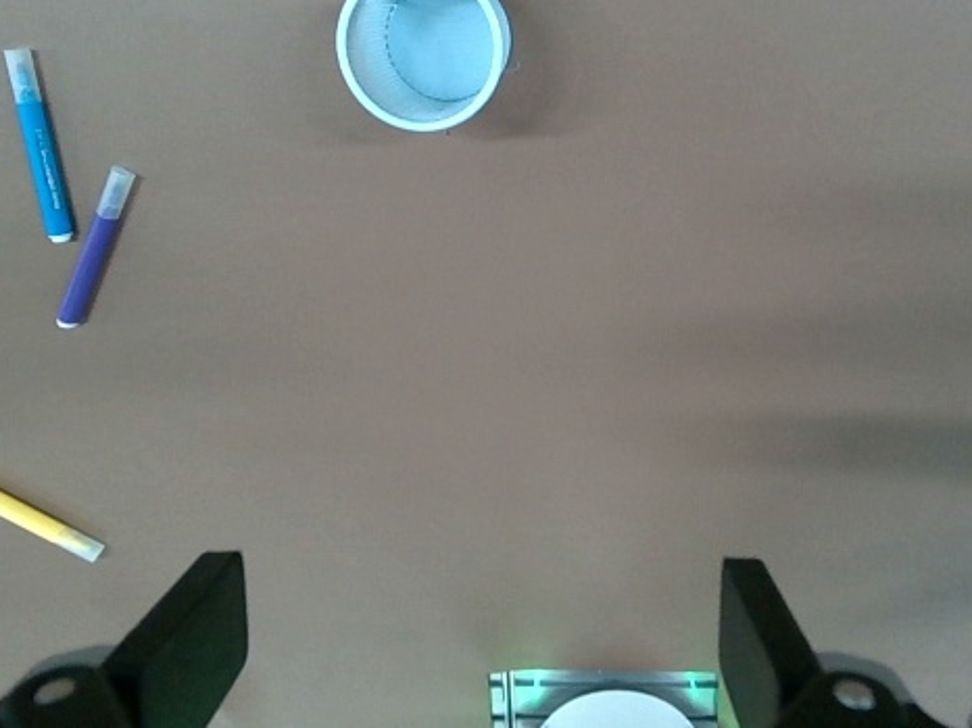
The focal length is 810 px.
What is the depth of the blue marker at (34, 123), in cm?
54.1
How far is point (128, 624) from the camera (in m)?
0.695
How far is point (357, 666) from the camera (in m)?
0.700
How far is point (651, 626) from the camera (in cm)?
67.3
